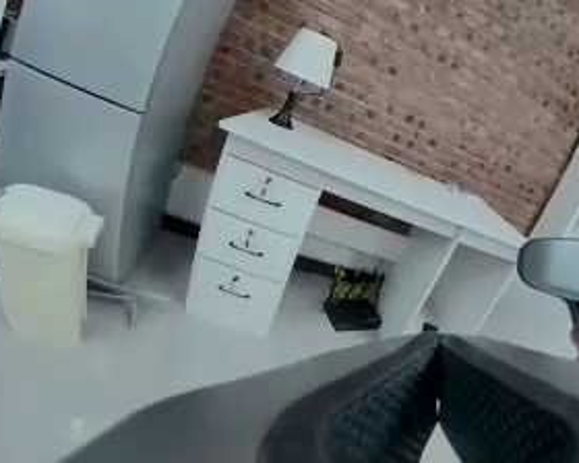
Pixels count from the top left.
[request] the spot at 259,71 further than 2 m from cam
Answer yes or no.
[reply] no
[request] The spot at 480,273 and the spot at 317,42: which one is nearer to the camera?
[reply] the spot at 317,42
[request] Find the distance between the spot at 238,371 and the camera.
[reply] 1.15 m
